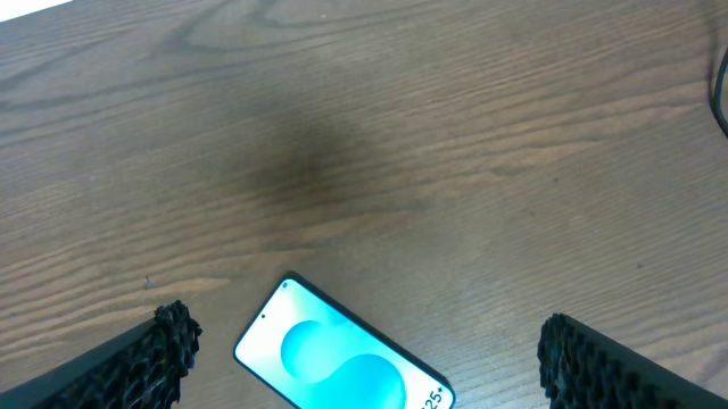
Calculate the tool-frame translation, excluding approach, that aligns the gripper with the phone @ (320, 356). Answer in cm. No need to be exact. left by 3 cm, down by 15 cm
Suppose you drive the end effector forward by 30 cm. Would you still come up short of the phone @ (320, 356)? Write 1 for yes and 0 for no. 0
